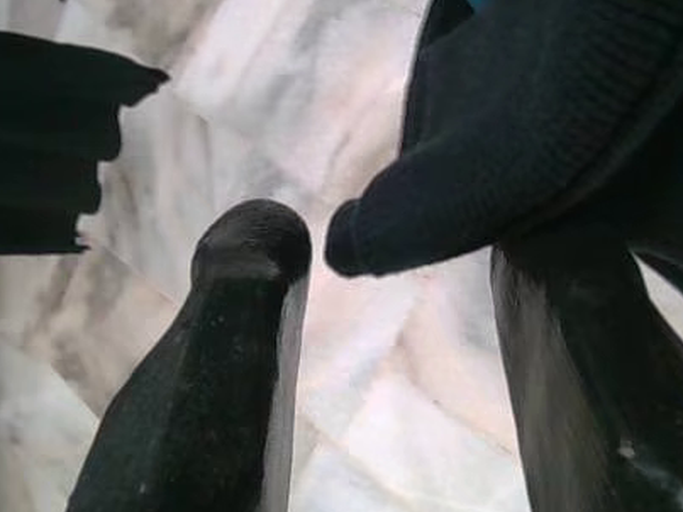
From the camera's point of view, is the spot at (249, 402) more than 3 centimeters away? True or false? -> True.
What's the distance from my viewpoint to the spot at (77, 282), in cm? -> Its depth is about 126.9 centimeters.
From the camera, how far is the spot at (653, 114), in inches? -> Maybe 2.5 inches.
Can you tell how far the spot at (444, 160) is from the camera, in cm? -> It's 7.7 centimeters away.
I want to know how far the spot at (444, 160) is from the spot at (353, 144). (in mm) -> Approximately 809 millimeters.
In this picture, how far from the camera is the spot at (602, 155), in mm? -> I'd say 66 millimeters.
